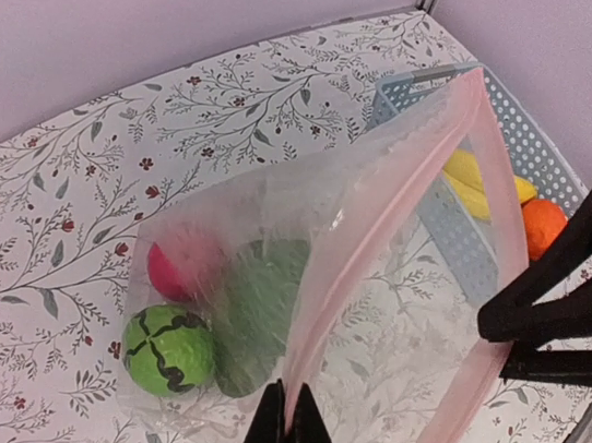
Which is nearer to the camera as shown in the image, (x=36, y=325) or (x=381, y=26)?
(x=36, y=325)

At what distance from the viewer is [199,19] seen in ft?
1.478

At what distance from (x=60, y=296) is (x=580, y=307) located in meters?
0.412

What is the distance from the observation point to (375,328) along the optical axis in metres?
0.366

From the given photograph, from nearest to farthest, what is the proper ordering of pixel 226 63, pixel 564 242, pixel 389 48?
pixel 564 242 < pixel 226 63 < pixel 389 48

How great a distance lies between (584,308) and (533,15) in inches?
25.92

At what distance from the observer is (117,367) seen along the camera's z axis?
312 mm

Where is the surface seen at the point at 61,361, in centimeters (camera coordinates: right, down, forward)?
(-23.1, 14.2, 30.2)

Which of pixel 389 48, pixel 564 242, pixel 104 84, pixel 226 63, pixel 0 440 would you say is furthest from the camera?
pixel 389 48

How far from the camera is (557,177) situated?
41.5 cm

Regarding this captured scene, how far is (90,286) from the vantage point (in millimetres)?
340

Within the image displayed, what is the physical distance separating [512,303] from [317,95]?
0.433 meters

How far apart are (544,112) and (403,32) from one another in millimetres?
307

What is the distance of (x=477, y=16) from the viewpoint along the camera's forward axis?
23.46 inches

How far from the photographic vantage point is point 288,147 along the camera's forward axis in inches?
17.52

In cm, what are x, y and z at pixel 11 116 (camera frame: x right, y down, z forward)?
(-37.7, -13.7, 38.0)

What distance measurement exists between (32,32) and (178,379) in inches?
15.89

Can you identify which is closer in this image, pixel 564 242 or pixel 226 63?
pixel 564 242

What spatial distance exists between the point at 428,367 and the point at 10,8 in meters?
0.592

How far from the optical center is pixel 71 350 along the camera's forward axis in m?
0.309

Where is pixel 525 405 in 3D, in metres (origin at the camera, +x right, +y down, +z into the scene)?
(0.270, 0.217, 0.345)

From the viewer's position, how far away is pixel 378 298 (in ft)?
1.247

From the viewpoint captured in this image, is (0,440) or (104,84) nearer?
(0,440)
